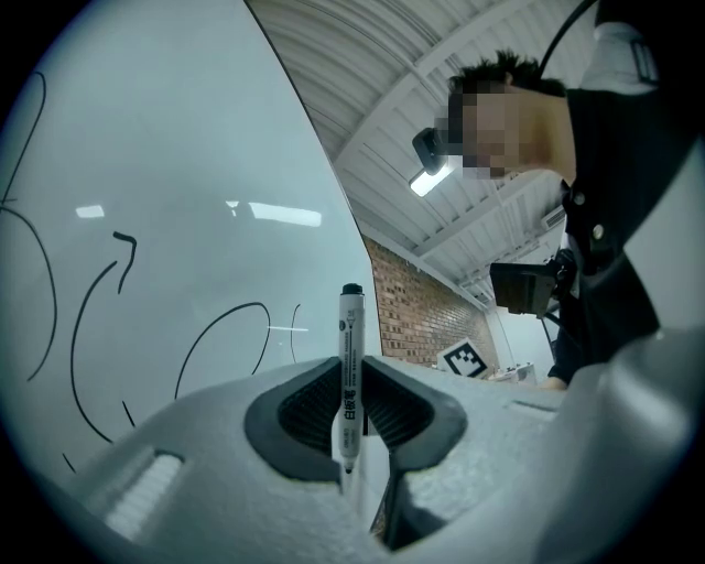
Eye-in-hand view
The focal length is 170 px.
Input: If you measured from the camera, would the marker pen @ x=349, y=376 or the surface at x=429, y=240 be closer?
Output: The marker pen @ x=349, y=376
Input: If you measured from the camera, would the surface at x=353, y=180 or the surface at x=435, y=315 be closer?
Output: The surface at x=353, y=180
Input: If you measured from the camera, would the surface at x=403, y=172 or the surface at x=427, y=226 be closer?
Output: The surface at x=403, y=172
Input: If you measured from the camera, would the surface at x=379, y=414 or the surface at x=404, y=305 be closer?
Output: The surface at x=379, y=414
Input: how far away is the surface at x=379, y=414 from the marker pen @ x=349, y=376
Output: 0.03 m
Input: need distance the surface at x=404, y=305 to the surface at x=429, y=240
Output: 1.39 m
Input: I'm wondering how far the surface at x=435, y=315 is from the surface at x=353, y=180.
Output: 1.98 m
